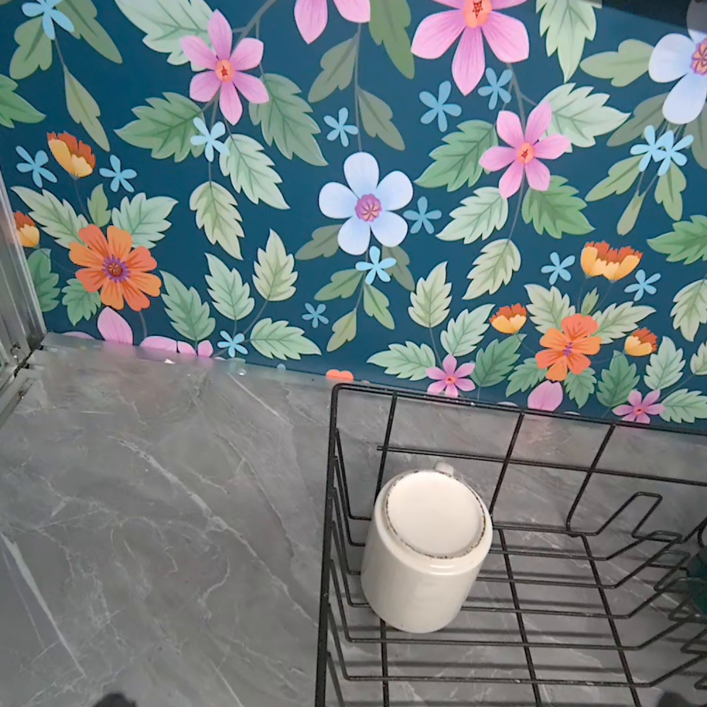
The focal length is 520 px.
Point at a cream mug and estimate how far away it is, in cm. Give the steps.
Pixel: (428, 543)
Opposite edges: (368, 535), (483, 559)
Size in the image = √((483 - 368)² + (559 - 535)²) = 117 px
Real size ≈ 7.8 cm
Distance from the camera = focal length · real size / size in the image = 520 · 7.8 / 117 = 34.7 cm
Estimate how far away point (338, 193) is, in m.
0.49
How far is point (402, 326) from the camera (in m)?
0.58
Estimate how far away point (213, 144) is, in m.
0.46
